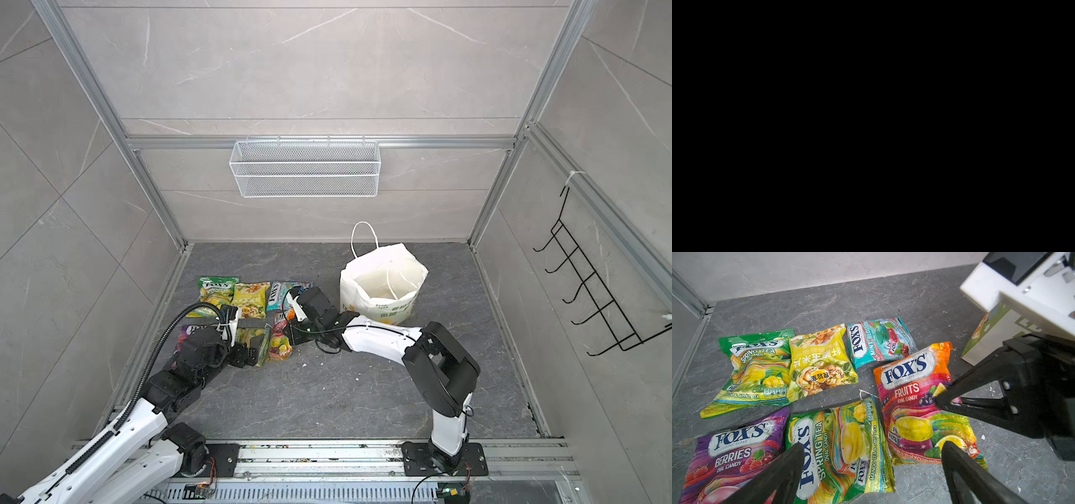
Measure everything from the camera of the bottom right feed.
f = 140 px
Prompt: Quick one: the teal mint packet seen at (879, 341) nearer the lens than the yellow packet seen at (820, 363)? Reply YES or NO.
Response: NO.

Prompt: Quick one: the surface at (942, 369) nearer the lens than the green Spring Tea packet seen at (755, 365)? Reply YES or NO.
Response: YES.

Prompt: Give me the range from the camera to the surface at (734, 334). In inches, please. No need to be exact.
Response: ~14 in.

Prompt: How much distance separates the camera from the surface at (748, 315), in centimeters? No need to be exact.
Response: ~39 cm.

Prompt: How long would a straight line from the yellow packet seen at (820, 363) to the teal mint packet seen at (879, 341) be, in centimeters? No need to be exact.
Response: ~13 cm.

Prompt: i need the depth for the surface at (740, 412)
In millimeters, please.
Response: ~258 mm.

